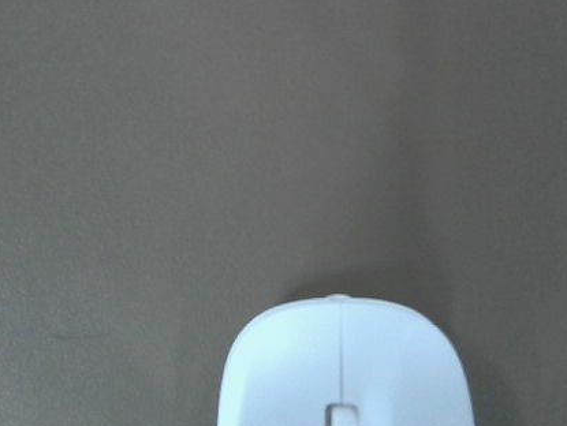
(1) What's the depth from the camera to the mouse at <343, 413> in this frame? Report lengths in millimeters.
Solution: approximately 125 millimetres
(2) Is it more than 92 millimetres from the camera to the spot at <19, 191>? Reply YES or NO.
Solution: YES
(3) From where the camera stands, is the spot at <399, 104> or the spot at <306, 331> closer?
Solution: the spot at <306, 331>
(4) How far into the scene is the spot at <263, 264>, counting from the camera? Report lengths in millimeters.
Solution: approximately 155 millimetres
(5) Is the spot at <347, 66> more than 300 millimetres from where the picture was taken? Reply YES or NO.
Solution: NO
